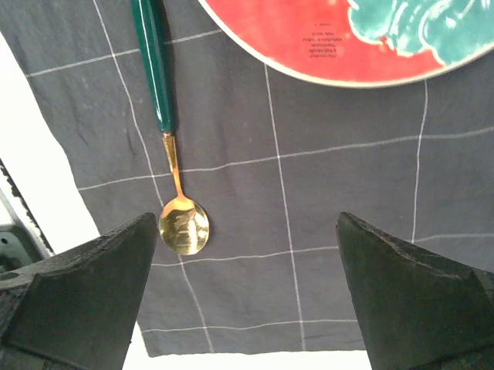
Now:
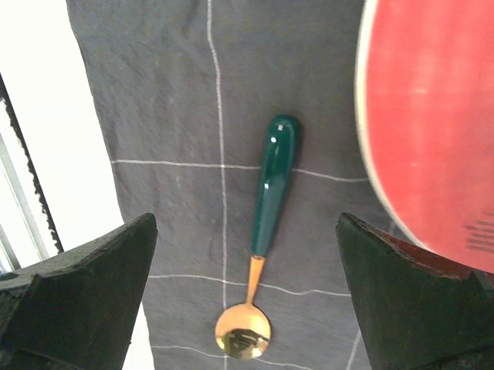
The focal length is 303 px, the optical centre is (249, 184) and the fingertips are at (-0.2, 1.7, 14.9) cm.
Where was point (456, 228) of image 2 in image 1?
[296, 42]
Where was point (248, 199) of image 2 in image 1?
[143, 82]
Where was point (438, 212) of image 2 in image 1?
[275, 30]
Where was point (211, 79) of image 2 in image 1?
out of view
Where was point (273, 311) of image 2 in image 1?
[203, 197]
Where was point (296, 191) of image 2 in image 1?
[178, 62]
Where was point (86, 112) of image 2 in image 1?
out of view
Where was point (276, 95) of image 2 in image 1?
out of view
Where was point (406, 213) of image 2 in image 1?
[245, 33]
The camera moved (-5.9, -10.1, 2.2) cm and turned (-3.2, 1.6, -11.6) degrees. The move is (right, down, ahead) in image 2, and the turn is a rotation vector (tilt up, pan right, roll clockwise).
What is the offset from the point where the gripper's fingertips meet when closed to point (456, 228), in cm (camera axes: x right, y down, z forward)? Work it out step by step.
Same point in image 1: (296, 42)
Lens distortion: small
Corrected for the turn = (296, 42) rotated by (3.2, -1.6, 11.6) degrees = (318, 34)
Parallax in y = 34 - 228 = -194 px
Pixels from centre = 34 - 184 = -150 px
Depth = (focal length * move down - pixels from centre * move ahead) / parallax = (303 * (-10.1) - (-150) * 2.2) / (-194) = (-3060.3 - (-330)) / (-194) = -2730.3 / (-194) = 14.1 cm
Right of the camera ~ 9.8 cm
Down from the camera ~ 2.1 cm
Offset = (right, down, depth) - fingertips = (9.8, 2.1, 14.1) - (-0.2, 1.7, 14.9) = (10.0, 0.4, -0.8) cm
Between the fingers? no
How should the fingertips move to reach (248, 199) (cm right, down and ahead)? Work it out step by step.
Same point in image 1: (143, 82)
Lens distortion: small
Corrected for the turn = (143, 82) rotated by (3.2, -1.6, 11.6) degrees = (156, 41)
Parallax in y = 41 - 199 = -158 px
Pixels from centre = 41 - 184 = -143 px
Depth = (focal length * move down - pixels from centre * move ahead) / parallax = (303 * (-10.1) - (-143) * 2.2) / (-158) = (-3060.3 - (-314.6)) / (-158) = -2745.7 / (-158) = 17.4 cm
Right of the camera = (x - centre x) * depth / focal length = (248 - 249) * 17.4 / 303 = -0.1 cm
Down from the camera = (y - centre y) * depth / focal length = (199 - 184) * 17.4 / 303 = 0.9 cm
Offset = (right, down, depth) - fingertips = (-0.1, 0.9, 17.4) - (-0.2, 1.7, 14.9) = (0.1, -0.8, 2.5) cm
Between the fingers? no
